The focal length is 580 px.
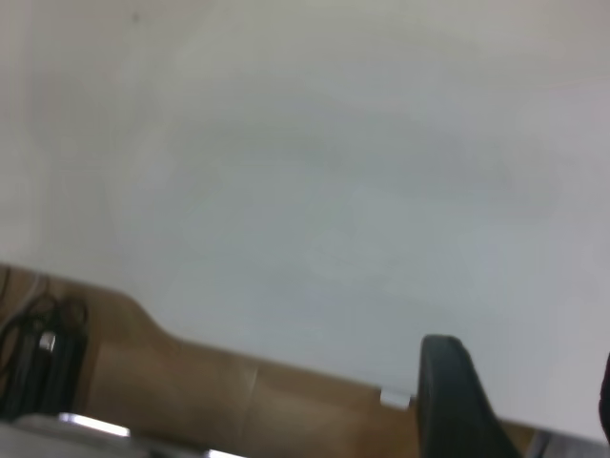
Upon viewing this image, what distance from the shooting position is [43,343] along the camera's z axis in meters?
1.487

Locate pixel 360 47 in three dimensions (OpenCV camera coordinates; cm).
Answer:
(5.3, -16.3, 51.0)

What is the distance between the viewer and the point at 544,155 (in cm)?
47.5

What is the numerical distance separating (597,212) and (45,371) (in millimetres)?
1385

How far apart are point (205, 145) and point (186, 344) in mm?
165

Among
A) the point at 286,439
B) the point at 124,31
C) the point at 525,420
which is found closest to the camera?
the point at 525,420

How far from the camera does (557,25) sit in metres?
0.507

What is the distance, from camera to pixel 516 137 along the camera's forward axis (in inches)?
18.90

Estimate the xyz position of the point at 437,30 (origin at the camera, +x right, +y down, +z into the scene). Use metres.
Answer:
(0.120, -0.178, 0.511)

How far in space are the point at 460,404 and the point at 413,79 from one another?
43.9cm

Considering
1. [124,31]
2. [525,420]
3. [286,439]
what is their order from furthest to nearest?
[286,439] > [124,31] > [525,420]

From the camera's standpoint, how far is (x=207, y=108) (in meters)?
0.498

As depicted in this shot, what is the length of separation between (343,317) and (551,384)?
0.516ft

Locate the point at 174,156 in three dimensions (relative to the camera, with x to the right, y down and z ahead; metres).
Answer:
(-0.105, -0.065, 0.487)

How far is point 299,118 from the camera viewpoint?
0.493 metres

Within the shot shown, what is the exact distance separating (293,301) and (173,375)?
1.090 metres

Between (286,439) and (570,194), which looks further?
(286,439)

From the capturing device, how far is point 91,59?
51.5cm

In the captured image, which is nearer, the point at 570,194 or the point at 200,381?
the point at 570,194

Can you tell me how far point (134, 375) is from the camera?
1.458 metres

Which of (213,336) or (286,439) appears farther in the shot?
(286,439)

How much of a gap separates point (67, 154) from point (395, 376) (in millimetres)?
322

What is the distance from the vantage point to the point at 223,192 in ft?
1.563
